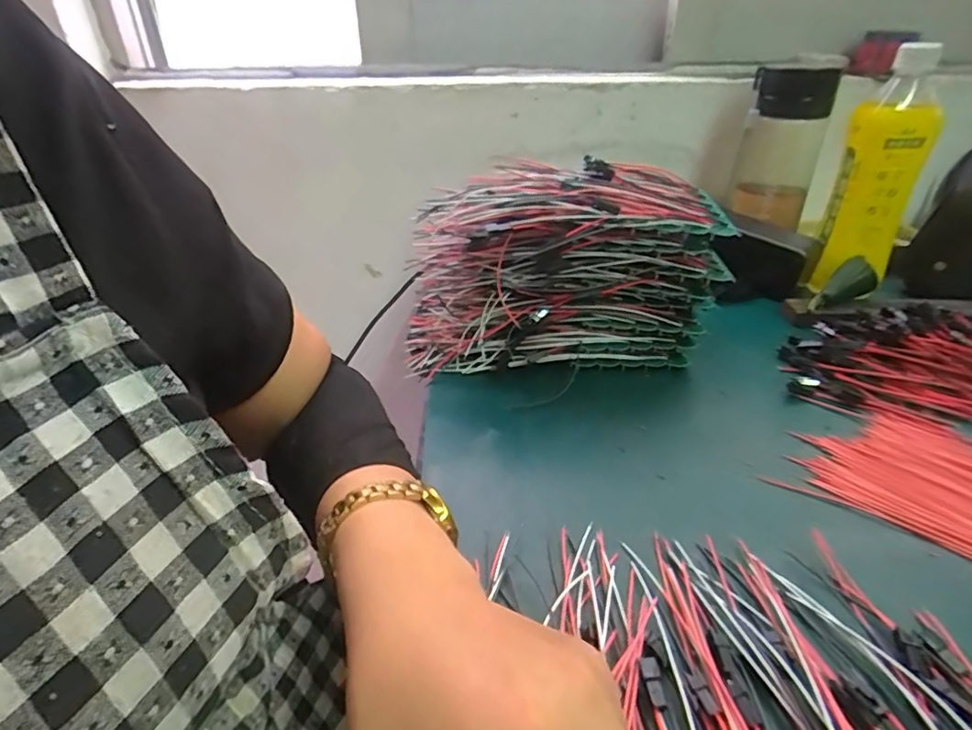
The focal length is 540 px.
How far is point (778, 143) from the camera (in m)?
0.514
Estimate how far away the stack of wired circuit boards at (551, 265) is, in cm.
42.1
